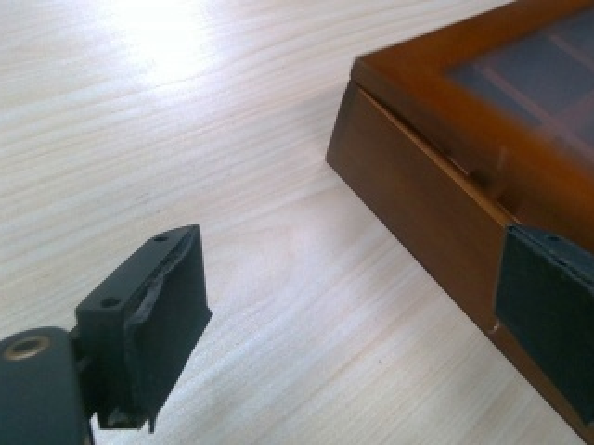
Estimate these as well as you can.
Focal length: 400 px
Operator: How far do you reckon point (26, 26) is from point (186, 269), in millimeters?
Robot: 230
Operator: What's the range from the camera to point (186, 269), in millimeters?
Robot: 87
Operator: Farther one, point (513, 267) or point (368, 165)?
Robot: point (368, 165)
